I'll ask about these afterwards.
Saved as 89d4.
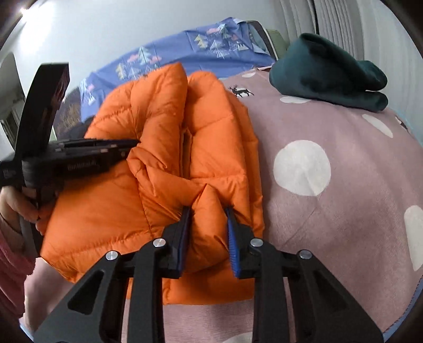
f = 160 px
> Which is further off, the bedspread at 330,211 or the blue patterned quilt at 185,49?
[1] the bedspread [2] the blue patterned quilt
2
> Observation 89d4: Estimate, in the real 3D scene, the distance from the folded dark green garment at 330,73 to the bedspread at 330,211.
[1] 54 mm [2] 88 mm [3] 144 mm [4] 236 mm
4
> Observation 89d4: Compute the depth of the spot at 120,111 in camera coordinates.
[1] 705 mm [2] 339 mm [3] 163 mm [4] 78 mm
3
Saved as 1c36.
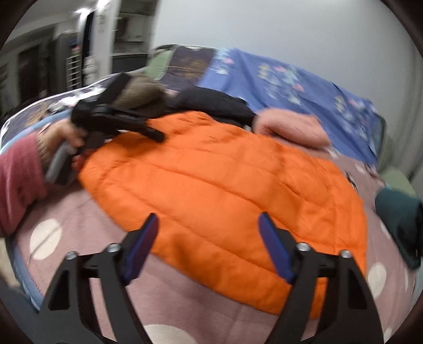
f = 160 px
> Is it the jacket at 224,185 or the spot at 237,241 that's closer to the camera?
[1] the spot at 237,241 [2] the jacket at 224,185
1
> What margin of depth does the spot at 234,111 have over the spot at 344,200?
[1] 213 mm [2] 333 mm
1
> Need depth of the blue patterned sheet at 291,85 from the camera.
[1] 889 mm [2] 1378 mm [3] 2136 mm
1
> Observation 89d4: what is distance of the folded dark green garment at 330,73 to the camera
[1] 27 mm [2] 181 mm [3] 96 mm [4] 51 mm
2
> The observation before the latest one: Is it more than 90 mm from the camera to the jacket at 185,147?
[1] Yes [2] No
1
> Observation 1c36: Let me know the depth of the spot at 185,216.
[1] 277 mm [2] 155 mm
2
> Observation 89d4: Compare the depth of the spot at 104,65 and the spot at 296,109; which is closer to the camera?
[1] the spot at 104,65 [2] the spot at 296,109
2
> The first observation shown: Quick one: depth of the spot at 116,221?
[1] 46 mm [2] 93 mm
2
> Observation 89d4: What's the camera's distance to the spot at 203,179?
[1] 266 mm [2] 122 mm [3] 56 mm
2
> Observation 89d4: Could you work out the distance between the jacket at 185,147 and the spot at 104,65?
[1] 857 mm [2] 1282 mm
2
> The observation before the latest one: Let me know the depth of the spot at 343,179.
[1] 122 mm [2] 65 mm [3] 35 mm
1
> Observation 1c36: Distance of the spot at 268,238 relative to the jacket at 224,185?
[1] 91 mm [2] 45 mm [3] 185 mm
1
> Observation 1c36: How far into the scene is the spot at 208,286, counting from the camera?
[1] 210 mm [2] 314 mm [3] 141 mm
3
